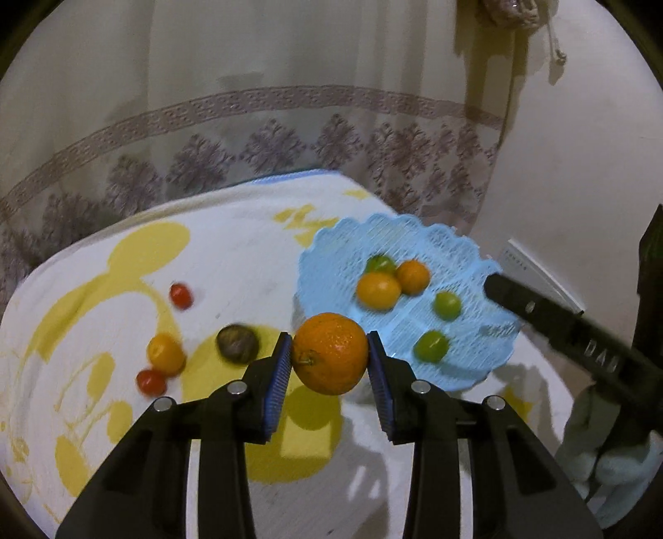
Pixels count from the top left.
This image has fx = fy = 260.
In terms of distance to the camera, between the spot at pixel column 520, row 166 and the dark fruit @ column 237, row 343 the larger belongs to the spot at pixel column 520, row 166.
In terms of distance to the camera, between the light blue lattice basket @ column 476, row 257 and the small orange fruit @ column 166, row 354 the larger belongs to the light blue lattice basket.
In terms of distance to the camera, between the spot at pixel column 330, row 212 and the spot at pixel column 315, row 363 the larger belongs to the spot at pixel column 330, row 212.
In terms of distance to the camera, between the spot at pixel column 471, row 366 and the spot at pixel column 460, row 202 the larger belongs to the spot at pixel column 460, row 202.
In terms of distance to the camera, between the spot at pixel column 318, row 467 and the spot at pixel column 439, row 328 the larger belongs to the spot at pixel column 439, row 328.
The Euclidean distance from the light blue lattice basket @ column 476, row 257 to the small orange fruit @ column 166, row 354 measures 333 mm.
